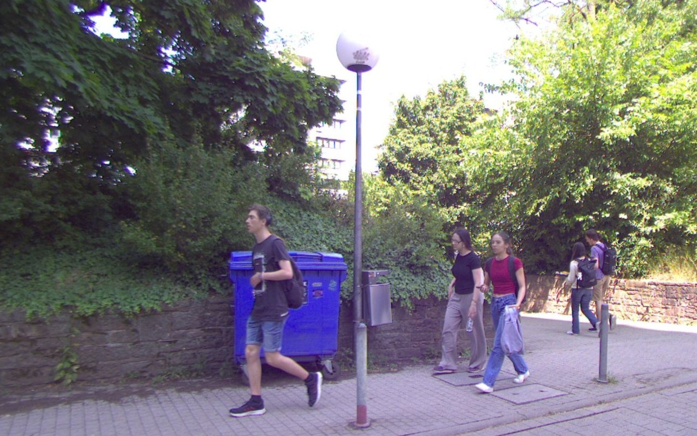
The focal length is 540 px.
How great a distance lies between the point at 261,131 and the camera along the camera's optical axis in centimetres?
1015

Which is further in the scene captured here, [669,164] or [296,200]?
[669,164]

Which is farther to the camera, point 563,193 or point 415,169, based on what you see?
point 415,169

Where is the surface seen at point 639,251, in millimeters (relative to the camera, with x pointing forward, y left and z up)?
(11303, -6510, -706)

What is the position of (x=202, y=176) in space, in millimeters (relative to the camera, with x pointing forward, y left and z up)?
(7117, 1806, 496)

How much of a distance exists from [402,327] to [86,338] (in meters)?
3.56

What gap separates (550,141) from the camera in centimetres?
1364

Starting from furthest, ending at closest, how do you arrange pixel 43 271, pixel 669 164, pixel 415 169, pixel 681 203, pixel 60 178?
pixel 415 169 > pixel 669 164 > pixel 681 203 > pixel 60 178 > pixel 43 271

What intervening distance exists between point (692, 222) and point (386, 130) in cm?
1150

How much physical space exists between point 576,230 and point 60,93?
1085 cm

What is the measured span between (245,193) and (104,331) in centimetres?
202

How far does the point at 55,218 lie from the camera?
7279mm

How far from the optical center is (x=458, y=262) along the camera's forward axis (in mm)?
6304

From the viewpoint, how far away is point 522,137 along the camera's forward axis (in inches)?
570

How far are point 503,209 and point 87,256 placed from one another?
35.6 feet

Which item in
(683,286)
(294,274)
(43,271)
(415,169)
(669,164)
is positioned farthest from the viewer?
(415,169)

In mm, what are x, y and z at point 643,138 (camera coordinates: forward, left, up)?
(12486, -7217, 1893)

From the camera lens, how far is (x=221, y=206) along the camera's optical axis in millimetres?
6777

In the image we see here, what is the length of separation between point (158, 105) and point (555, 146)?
8782 mm

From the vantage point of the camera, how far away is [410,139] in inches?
745

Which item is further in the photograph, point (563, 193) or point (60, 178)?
point (563, 193)

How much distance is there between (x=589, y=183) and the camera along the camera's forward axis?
39.1 ft

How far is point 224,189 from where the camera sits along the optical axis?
24.4 ft
